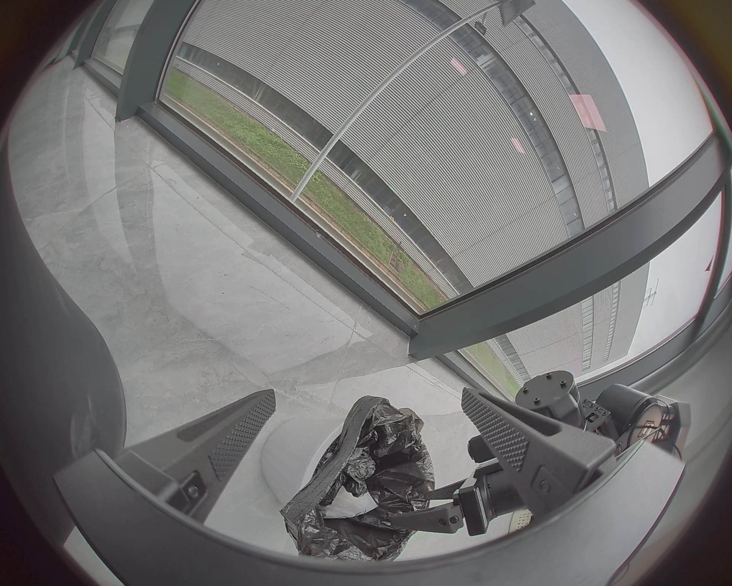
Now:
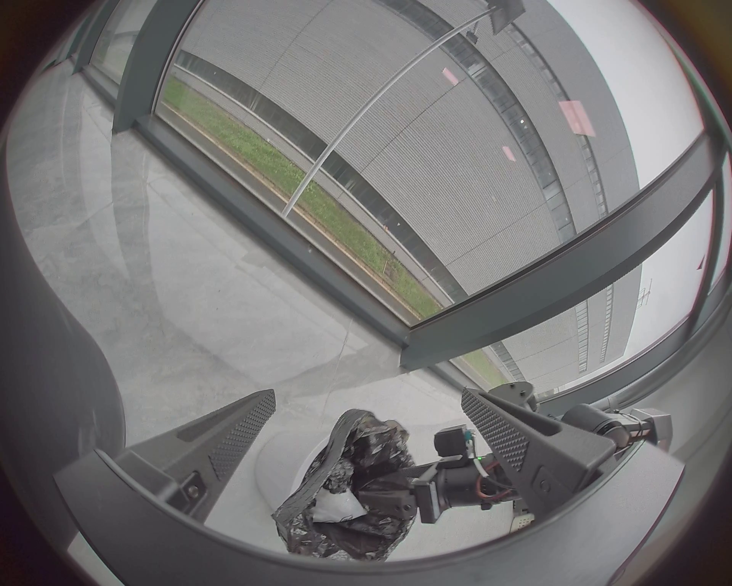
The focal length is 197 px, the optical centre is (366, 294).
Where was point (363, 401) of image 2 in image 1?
[371, 390]
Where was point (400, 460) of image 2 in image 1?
[414, 450]
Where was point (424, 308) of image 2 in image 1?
[430, 300]
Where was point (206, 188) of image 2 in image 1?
[212, 171]
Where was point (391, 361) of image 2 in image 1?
[400, 349]
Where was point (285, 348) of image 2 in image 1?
[293, 334]
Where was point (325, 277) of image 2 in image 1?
[333, 262]
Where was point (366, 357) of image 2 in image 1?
[375, 345]
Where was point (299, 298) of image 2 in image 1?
[307, 283]
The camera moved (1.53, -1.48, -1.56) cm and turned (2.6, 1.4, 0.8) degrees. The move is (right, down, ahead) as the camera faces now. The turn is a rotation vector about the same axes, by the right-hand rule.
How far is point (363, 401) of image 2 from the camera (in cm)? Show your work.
Same point in image 1: (371, 390)
Lens distortion: too large to triangulate
Depth by eye ≈ 55.6 cm
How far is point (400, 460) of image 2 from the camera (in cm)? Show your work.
Same point in image 1: (414, 450)
Lens distortion: too large to triangulate
Depth by eye ≈ 26.6 cm
